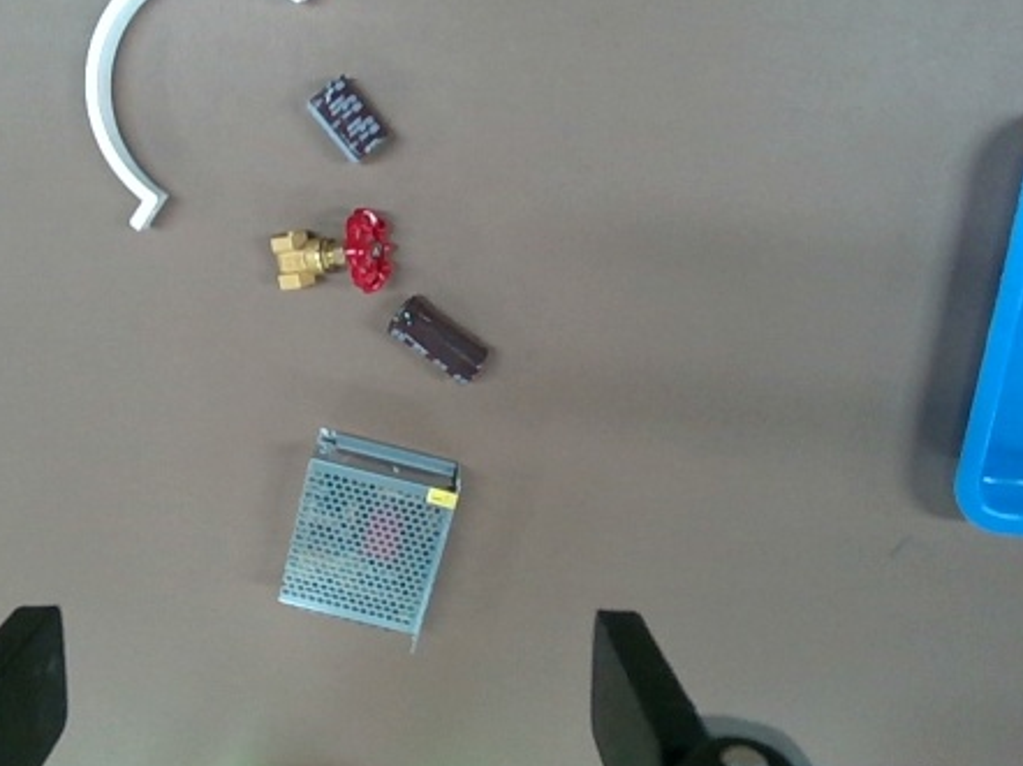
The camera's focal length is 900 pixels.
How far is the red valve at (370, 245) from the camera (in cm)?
55.3
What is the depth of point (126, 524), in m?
0.648
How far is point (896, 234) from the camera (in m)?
0.557
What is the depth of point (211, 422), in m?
0.623
